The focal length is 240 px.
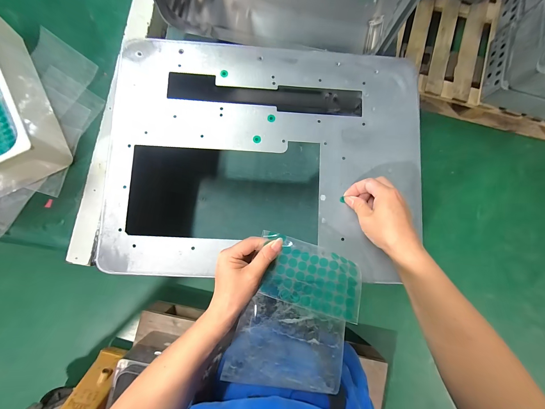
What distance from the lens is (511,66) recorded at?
1035 millimetres

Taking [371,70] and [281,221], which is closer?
[371,70]

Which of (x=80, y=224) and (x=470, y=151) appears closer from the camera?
(x=80, y=224)

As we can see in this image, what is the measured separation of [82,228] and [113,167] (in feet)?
0.68

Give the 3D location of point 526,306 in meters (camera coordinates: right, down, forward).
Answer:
(1.412, 0.566, 1.308)

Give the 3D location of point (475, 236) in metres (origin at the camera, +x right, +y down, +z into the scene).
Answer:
(1.032, 0.164, 1.194)

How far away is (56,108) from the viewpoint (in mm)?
468

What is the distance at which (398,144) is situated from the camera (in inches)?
14.06

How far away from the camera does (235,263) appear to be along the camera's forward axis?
0.881ft

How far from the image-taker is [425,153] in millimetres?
1295

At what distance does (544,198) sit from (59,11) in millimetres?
2067

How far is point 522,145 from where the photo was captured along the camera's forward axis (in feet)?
4.07

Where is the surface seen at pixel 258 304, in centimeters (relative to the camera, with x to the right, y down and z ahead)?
(-1.7, 12.1, 28.3)

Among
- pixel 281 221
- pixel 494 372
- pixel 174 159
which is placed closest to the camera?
pixel 494 372

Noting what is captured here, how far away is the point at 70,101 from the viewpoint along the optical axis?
18.57 inches

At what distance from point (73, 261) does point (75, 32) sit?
45.9cm

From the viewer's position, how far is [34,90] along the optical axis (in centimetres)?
46.0

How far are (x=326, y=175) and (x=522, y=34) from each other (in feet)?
4.51

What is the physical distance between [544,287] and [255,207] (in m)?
1.69

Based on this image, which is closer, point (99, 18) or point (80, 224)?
point (80, 224)

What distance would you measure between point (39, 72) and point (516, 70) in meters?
1.64

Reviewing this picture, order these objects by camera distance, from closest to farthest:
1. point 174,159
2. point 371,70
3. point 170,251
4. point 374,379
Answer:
point 170,251 → point 371,70 → point 174,159 → point 374,379

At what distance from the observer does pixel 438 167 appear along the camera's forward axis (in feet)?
4.15
